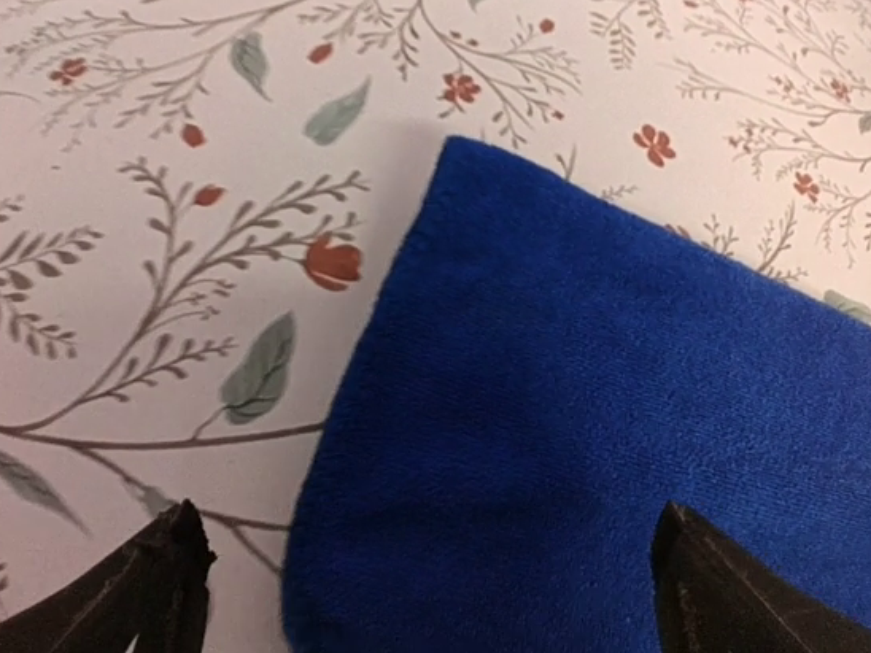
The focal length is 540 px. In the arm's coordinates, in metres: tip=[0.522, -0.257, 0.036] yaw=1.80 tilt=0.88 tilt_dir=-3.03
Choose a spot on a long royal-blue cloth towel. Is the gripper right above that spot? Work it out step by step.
Long royal-blue cloth towel: pixel (566, 370)
Spot straight below the gripper: (419, 535)
Gap right in the picture ≈ 0.038 m
Gap up in the picture ≈ 0.039 m
Picture right, in the arm's axes = (cos(yaw), sin(yaw)) = (cos(1.80), sin(1.80)) = (-0.227, 0.974)
Picture up, in the arm's axes = (-sin(yaw), cos(yaw)) = (-0.974, -0.227)
Move = gap right · picture right + gap up · picture up = 0.038 · (-0.227, 0.974) + 0.039 · (-0.974, -0.227) = (-0.047, 0.028) m
New position = tip + move = (0.522, -0.257) + (-0.047, 0.028) = (0.475, -0.229) m
Distance to move = √((-0.047)² + 0.028²) = 0.055 m
Lined up (within 0.02 m)? 0.055 ≥ 0.02, so no
